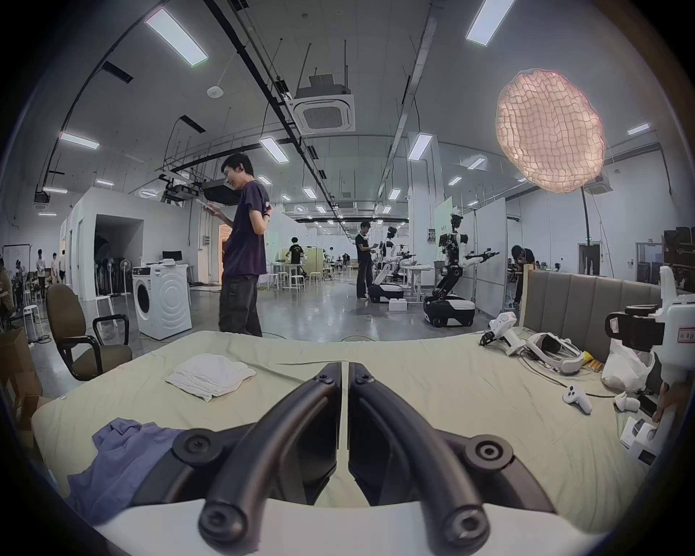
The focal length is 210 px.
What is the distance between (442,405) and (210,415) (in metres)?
0.620

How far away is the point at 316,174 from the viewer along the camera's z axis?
22.126ft

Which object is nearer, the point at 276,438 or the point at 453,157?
the point at 276,438

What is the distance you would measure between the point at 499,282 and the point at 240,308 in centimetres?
313.3

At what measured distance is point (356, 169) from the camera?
22.585 ft

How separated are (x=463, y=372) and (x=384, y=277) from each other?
11.849ft

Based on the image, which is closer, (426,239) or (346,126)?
(346,126)

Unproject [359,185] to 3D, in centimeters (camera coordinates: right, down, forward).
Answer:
(47.1, -367.9, 759.4)

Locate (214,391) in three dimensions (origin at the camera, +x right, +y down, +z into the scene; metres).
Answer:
(-0.387, 0.327, 0.451)

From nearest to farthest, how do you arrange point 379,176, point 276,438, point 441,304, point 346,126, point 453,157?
point 276,438
point 441,304
point 346,126
point 453,157
point 379,176

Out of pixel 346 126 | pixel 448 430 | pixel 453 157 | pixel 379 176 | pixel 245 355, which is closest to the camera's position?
pixel 448 430

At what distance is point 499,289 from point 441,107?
4735mm

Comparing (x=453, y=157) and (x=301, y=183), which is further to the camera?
(x=301, y=183)

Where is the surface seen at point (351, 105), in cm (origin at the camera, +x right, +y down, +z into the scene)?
(5.4, -265.6, 240.4)

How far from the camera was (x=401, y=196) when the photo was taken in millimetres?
6937

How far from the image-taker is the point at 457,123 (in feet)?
13.727

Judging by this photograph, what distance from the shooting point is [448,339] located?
95.1 cm

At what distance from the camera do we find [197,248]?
5891 mm

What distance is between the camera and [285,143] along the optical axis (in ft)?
12.838

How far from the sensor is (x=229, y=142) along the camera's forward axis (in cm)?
433.1

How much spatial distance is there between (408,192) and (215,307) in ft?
20.416

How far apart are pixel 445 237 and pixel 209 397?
294.5cm

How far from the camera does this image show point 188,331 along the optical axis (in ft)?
6.650
